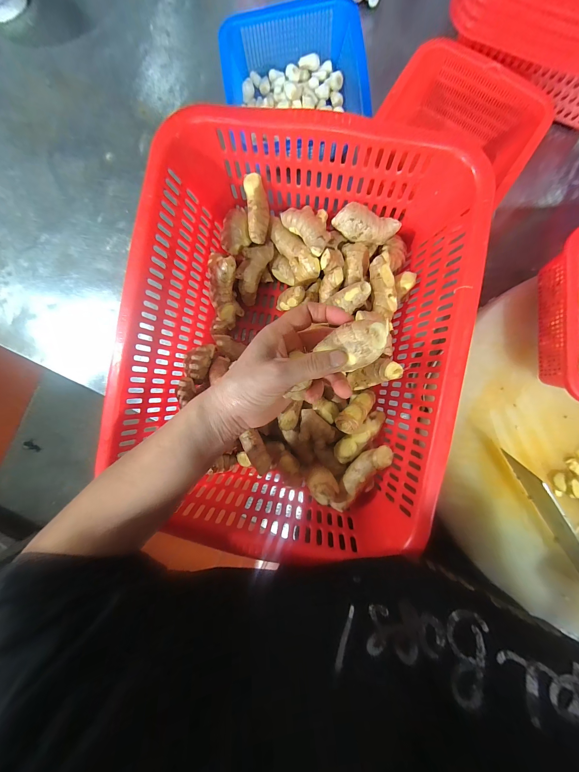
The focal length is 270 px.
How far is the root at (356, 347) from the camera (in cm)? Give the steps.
Opposite edges: (317, 352), (383, 320)
True span ~ 5.7 cm
Apparent span = sqrt((383 - 317)**2 + (352 - 320)**2) = 73 px
Distance = focal length * true span / apparent span = 270 * 5.7 / 73 = 21.1 cm
